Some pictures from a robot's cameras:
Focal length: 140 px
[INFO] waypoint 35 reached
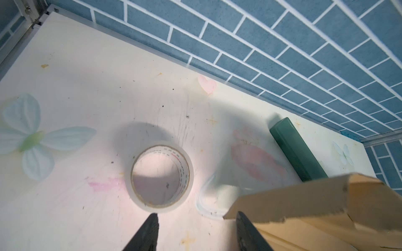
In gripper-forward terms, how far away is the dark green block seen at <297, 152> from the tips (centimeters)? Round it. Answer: In the pointing direction, the distance still to close between the jaws and the dark green block seen at <297, 152> is 25 centimeters.
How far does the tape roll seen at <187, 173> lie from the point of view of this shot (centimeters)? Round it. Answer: The estimated depth of the tape roll seen at <187, 173> from the camera is 22 centimeters.
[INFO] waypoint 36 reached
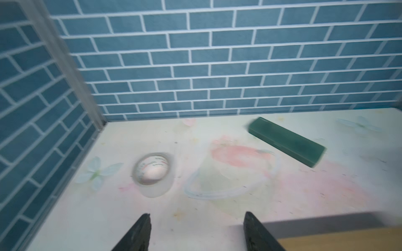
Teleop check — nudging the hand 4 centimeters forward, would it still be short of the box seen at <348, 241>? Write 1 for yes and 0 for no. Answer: 1
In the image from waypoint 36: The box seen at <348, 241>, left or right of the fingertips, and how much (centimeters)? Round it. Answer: The left/right gap between the gripper fingers and the box seen at <348, 241> measures 23 centimeters right.
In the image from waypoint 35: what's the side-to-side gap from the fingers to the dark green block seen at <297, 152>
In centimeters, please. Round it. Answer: The left-right offset of the dark green block seen at <297, 152> with respect to the end effector is 28 centimeters right.
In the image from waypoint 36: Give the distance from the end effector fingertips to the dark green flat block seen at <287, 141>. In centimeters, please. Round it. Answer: The distance separating the dark green flat block seen at <287, 141> from the fingertips is 42 centimeters.
